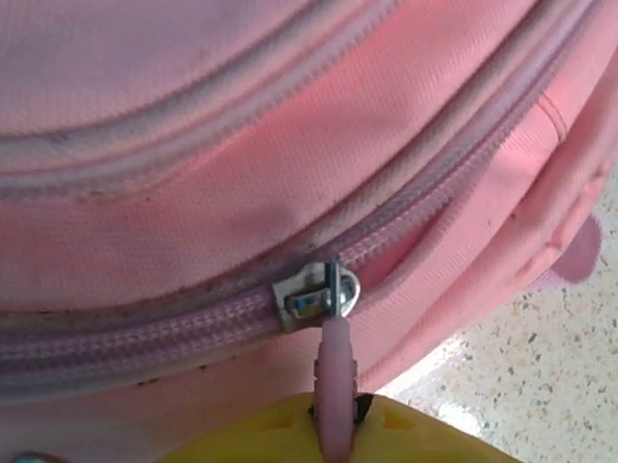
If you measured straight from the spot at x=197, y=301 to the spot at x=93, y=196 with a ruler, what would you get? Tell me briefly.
I'd say 2.2 cm.

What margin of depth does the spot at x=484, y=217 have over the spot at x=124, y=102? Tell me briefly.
Looks like 3.2 cm.

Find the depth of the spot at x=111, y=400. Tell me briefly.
Close to 9.4 cm.

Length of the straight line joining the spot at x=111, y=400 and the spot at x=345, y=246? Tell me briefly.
They're about 4.7 cm apart.

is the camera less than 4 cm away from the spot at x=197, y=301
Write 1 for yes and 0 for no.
0

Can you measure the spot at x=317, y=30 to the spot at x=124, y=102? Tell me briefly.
My estimate is 2.9 cm.

